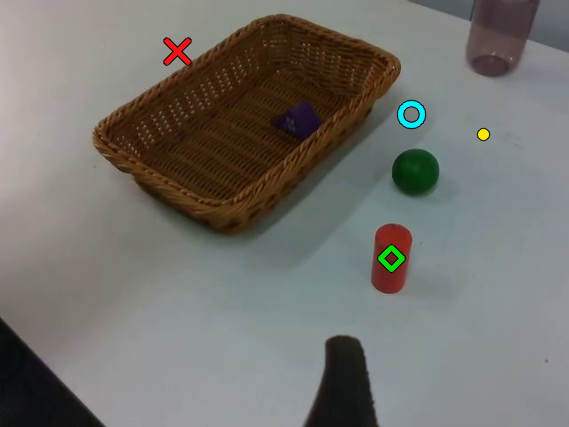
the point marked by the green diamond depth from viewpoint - 42 cm.
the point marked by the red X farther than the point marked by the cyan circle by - 11 cm.
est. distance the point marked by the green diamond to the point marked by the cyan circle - 26 cm.
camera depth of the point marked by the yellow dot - 59 cm.
